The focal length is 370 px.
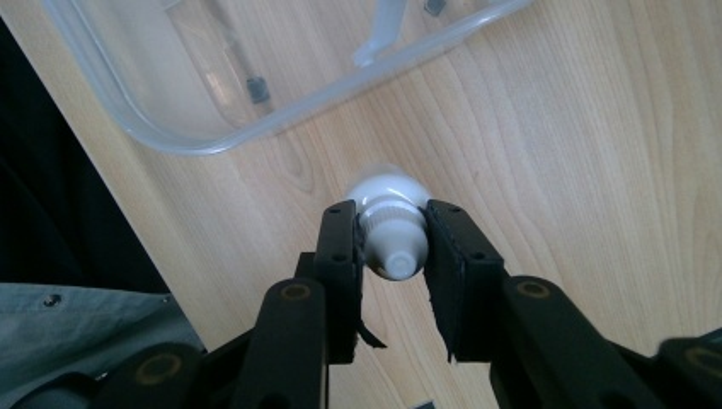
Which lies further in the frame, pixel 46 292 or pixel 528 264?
pixel 46 292

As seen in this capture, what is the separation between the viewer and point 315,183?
0.24 metres

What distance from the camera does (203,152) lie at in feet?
0.45

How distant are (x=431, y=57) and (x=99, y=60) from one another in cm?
17.1

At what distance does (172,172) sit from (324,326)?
0.21 meters

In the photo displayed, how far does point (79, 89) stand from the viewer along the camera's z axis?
0.740ft

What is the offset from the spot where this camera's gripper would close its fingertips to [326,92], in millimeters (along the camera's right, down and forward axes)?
(-30, -75, 115)

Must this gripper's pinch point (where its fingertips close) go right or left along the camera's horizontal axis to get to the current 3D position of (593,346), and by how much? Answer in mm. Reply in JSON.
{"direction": "right", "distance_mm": 25}

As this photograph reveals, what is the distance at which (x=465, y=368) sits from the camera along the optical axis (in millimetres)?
268

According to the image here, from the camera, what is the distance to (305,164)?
237 millimetres

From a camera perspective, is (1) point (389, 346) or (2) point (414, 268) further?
(1) point (389, 346)

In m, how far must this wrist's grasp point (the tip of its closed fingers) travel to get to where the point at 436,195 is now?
0.14

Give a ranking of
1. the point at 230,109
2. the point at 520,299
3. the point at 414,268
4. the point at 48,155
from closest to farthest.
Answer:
the point at 520,299 < the point at 414,268 < the point at 230,109 < the point at 48,155

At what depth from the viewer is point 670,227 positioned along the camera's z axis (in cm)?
25.2

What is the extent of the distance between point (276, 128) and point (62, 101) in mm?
133

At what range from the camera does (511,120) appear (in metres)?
0.23

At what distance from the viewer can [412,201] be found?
4.15 inches

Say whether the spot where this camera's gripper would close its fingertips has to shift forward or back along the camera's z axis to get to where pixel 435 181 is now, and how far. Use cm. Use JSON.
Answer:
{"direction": "forward", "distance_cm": 12.9}

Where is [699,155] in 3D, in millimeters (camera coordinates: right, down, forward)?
(224, -32, 243)

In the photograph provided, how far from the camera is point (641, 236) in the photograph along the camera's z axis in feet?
0.83

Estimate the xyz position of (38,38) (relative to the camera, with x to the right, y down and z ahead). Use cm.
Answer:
(-19.2, -9.9, 22.0)

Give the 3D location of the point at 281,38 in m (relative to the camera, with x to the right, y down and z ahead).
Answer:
(-0.047, -0.099, 0.221)

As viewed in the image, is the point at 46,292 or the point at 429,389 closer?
the point at 429,389

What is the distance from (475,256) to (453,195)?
174 mm

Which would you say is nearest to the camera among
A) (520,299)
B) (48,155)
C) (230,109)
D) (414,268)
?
(520,299)

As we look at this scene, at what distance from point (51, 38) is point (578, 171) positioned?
0.34 metres

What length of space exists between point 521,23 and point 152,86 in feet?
0.75
